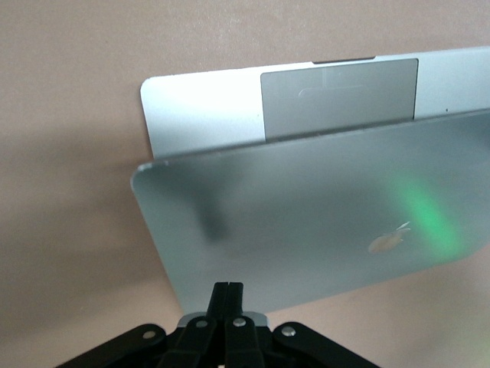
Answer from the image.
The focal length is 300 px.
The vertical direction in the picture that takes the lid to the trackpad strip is up.
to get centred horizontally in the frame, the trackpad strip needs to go left.
